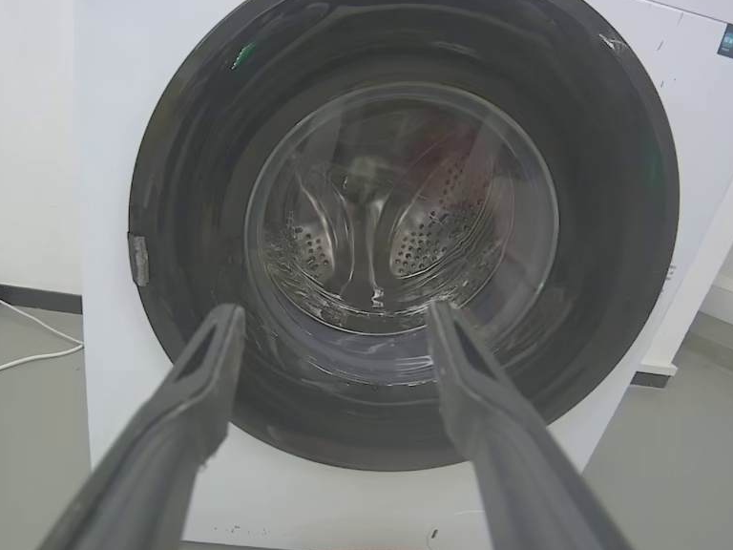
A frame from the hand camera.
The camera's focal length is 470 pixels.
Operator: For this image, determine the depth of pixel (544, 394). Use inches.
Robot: 19.6 inches
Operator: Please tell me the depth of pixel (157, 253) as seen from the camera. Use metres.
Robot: 0.406 metres
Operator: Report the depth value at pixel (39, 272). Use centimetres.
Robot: 106.7 centimetres
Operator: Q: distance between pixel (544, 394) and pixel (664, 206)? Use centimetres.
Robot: 21.5 centimetres
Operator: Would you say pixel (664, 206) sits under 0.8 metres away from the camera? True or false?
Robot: true
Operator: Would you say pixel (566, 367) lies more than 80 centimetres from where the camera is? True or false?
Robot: false
